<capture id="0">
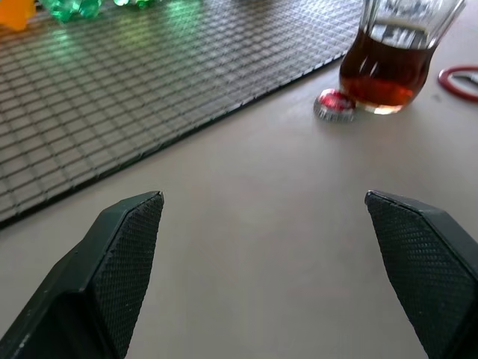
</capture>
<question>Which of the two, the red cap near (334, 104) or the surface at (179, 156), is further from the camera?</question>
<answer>The red cap near (334, 104) is further away.</answer>
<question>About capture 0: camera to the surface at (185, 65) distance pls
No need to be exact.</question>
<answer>222 mm, roughly.</answer>
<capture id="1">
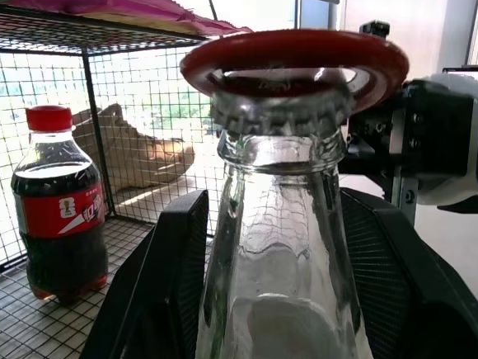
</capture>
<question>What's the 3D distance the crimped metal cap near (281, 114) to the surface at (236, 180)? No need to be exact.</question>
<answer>Somewhere around 20 mm.</answer>
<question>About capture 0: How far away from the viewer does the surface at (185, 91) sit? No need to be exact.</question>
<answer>Looks like 200 mm.</answer>
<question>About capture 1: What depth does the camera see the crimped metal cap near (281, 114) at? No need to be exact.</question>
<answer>73 mm, roughly.</answer>
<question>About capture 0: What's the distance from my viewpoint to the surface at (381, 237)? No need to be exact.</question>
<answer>89 mm, roughly.</answer>
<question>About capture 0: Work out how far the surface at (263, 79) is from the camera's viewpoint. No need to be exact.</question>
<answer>Somewhere near 216 mm.</answer>
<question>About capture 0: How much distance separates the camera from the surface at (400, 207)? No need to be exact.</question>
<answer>Roughly 81 mm.</answer>
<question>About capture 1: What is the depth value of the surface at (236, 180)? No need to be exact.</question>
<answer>Maybe 82 mm.</answer>
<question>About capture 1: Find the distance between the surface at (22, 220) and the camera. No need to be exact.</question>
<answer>Roughly 233 mm.</answer>
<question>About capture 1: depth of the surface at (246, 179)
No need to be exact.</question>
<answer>Its depth is about 81 mm.</answer>
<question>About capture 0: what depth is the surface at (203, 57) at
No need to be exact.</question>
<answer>The depth is 231 mm.</answer>
